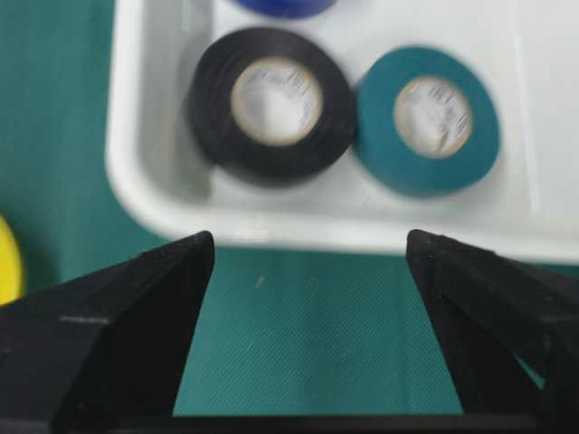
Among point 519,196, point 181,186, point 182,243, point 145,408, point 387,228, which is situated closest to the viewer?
point 145,408

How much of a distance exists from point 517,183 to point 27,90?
231 millimetres

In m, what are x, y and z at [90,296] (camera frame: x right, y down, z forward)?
(-0.033, 0.012, 0.099)

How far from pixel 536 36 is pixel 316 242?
190 millimetres

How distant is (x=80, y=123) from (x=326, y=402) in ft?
0.51

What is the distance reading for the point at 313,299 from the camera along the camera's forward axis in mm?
254

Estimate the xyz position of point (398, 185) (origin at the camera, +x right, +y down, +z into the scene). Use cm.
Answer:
(5.0, -1.8, 26.0)

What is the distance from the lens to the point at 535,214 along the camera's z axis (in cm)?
29.4

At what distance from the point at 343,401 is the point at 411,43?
0.18 m

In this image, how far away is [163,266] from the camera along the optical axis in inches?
4.67

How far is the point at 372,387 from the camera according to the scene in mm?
252

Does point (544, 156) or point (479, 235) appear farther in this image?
point (544, 156)

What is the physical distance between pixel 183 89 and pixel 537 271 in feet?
0.60

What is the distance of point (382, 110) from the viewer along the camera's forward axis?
0.852ft

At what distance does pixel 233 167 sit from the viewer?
9.34 inches

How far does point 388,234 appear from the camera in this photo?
22.0 centimetres

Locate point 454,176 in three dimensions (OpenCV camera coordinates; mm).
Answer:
(75, -22, 262)

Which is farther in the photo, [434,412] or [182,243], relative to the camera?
[434,412]

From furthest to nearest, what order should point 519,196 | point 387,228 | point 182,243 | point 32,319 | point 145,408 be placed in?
point 519,196, point 387,228, point 182,243, point 145,408, point 32,319

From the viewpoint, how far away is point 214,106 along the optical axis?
0.779 ft

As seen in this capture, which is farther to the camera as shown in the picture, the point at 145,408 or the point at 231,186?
the point at 231,186

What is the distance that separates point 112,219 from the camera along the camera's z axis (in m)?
0.24

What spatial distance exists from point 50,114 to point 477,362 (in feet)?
0.64
